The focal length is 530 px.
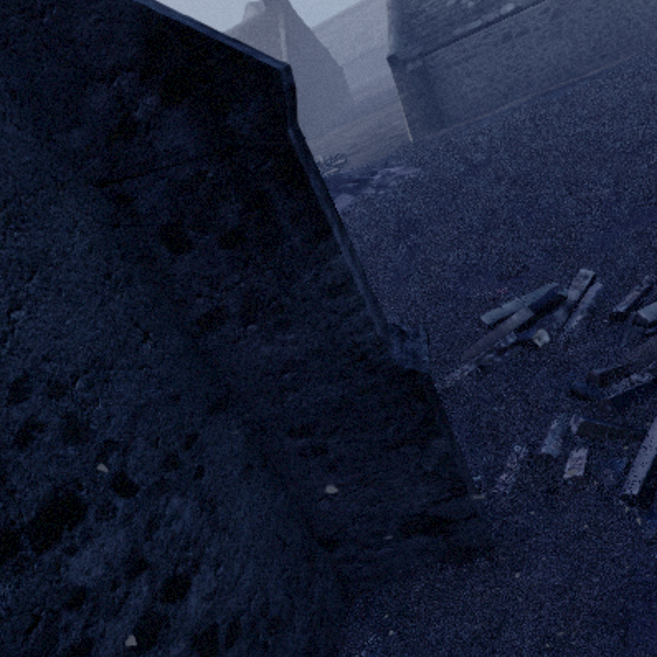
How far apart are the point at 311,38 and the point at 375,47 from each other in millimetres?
38031

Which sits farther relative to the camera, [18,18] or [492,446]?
[492,446]

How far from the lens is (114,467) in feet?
8.29

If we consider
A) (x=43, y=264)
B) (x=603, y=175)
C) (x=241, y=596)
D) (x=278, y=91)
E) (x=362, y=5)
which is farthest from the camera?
(x=362, y=5)

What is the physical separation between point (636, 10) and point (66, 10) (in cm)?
2295

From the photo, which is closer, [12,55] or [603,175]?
[12,55]

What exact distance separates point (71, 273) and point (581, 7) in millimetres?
23053

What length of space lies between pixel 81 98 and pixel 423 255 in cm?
870

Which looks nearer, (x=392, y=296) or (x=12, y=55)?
(x=12, y=55)

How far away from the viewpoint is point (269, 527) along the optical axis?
3.50 meters

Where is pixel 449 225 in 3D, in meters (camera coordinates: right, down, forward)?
(2.52, -2.06, 11.45)

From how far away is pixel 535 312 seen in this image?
689 cm

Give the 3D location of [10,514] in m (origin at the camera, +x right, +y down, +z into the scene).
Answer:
(-1.29, 0.76, 2.04)

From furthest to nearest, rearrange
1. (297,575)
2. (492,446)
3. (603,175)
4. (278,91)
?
(603,175) → (492,446) → (297,575) → (278,91)

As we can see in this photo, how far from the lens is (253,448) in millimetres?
3543

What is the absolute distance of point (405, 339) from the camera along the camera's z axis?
145 inches

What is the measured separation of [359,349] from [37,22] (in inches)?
87.9

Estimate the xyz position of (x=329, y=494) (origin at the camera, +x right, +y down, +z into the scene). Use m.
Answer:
(0.00, 1.26, 3.83)

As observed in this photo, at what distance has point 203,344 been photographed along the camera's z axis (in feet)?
10.8

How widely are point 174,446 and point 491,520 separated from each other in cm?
295

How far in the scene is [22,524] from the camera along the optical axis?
2066 millimetres

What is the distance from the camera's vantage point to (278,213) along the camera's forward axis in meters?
2.95

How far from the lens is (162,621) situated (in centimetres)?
254
